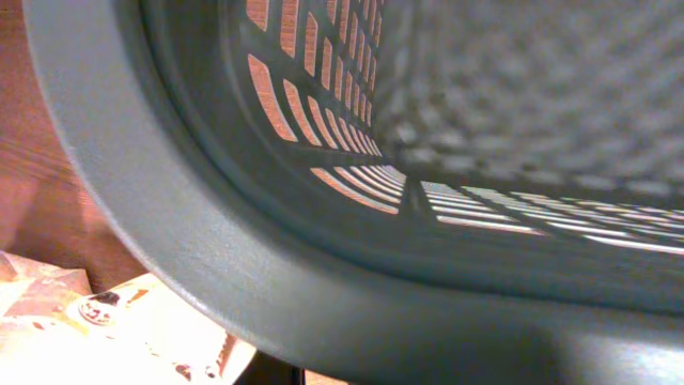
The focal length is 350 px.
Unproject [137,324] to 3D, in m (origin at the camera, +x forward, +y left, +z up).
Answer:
(0.303, 0.182, -0.116)

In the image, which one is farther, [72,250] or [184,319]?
[72,250]

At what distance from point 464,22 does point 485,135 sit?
95 millimetres

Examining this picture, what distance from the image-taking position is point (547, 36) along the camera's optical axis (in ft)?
0.901

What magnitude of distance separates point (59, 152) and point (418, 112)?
1.285ft

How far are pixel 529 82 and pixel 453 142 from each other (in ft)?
0.248

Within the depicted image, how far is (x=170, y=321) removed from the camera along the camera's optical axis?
1.027ft

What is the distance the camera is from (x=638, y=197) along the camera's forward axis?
10.43 inches

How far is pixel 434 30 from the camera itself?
28.9 cm

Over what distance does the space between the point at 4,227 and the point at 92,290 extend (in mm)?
133

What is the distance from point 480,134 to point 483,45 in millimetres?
73

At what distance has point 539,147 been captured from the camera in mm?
276

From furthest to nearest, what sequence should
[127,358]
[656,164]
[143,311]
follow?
1. [127,358]
2. [143,311]
3. [656,164]

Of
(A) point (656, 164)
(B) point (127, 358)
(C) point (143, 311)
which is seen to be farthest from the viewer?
(B) point (127, 358)

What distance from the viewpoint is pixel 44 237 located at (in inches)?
15.15

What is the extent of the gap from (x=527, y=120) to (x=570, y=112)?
3.2 cm

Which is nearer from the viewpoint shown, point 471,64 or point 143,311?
point 471,64

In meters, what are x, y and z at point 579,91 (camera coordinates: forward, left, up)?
(0.271, -0.186, 0.081)

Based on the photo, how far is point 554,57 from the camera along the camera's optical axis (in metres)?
0.274

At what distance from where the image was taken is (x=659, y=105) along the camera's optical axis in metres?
0.262

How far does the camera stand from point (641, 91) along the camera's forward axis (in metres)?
0.264

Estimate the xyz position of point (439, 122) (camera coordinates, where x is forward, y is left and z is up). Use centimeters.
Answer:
(28.8, -8.0, 5.9)

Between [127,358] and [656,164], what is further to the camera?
[127,358]
